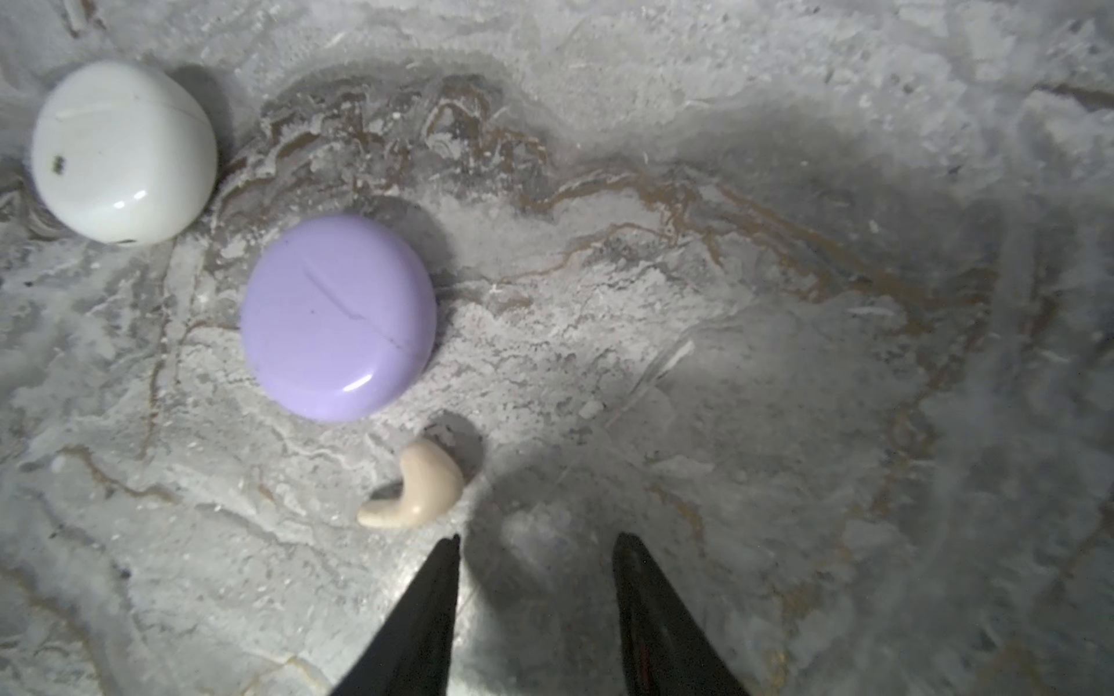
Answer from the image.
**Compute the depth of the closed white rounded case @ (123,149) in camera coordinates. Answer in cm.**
It's roughly 10.5 cm from the lens.

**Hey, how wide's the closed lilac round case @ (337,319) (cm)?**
About 4.8 cm, judging by the image.

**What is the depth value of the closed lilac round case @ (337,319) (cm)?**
Around 9.3 cm.

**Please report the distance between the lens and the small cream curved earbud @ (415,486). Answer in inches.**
That's 3.9 in.

